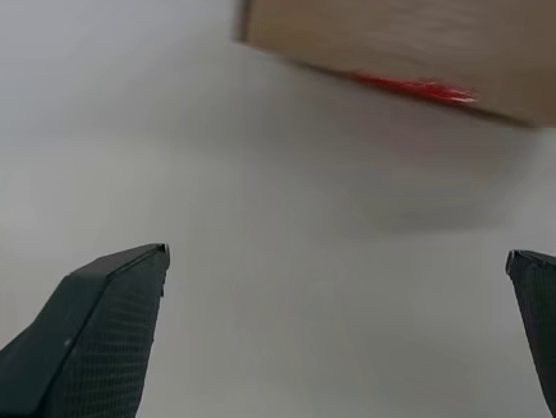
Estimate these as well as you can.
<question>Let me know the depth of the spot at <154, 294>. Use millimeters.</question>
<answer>About 95 millimeters from the camera.</answer>
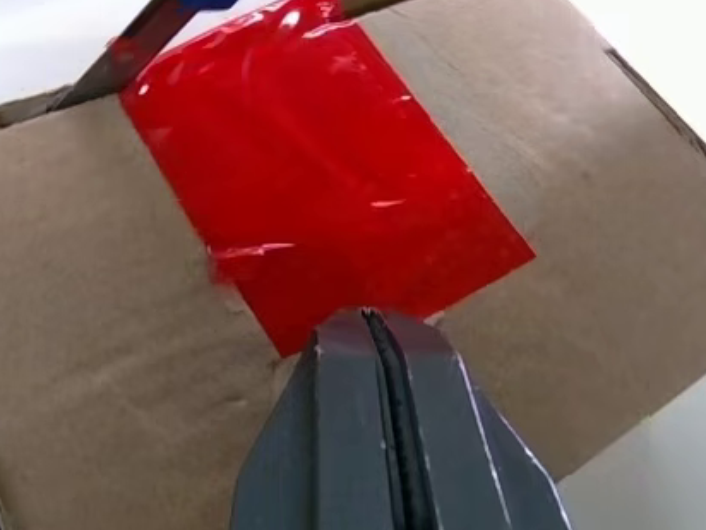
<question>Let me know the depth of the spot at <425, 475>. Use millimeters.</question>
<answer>About 61 millimeters from the camera.</answer>
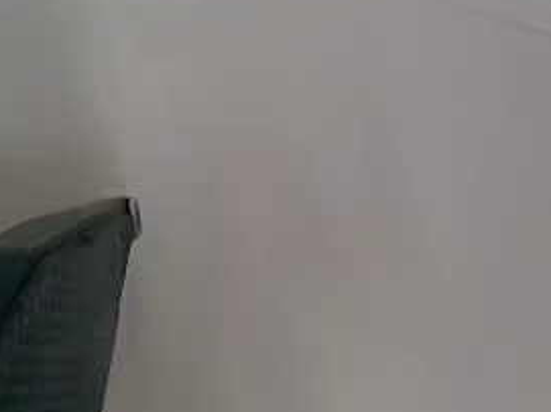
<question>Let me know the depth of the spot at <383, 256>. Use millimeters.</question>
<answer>About 196 millimeters from the camera.</answer>
